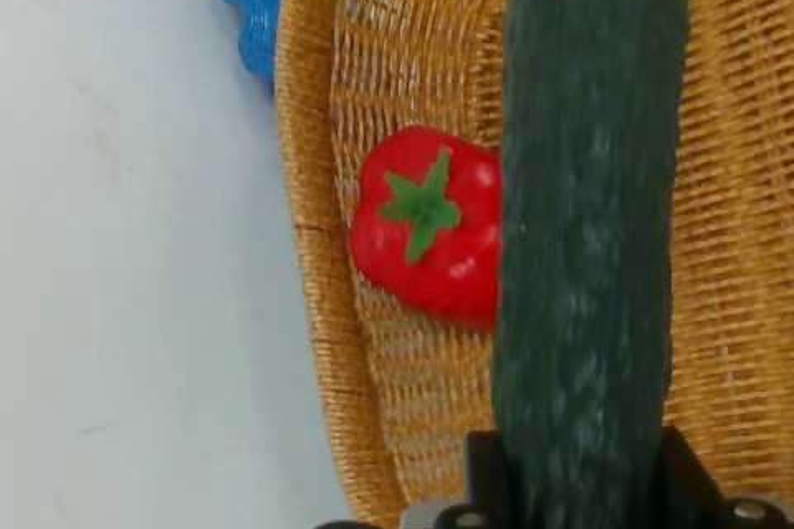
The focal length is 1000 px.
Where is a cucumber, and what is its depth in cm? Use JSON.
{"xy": [596, 43], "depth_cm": 15.7}
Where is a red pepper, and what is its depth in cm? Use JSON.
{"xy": [427, 237], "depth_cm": 36.4}
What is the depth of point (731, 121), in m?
0.359
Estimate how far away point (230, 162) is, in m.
0.510
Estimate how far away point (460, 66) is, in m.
0.419
